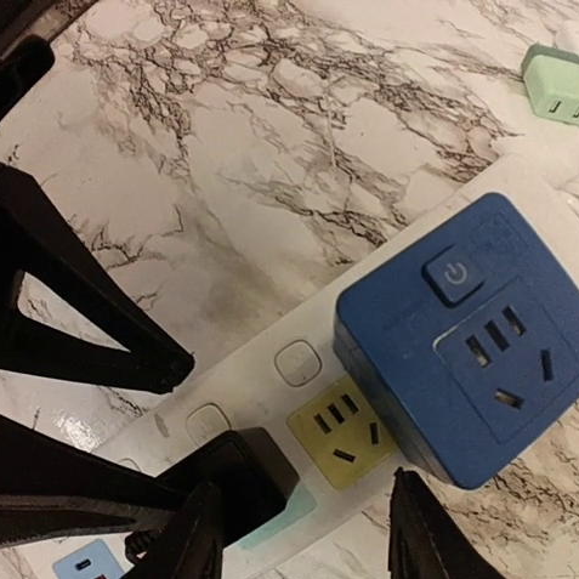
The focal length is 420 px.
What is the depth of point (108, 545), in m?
0.136
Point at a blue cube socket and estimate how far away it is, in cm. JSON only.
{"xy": [469, 339], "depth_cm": 9.6}
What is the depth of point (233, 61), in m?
0.244
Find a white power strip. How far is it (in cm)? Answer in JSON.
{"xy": [245, 391], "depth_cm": 15.3}
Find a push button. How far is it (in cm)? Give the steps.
Position in the image: (453, 273)
Endpoints: (440, 256), (468, 295)
Apparent size = √((468 - 440)² + (295 - 256)²) = 48 px
True size ≈ 1.2 cm
Depth = focal length · true size / apparent size = 420 · 1.2 / 48 = 10.5 cm
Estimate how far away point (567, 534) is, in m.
0.148
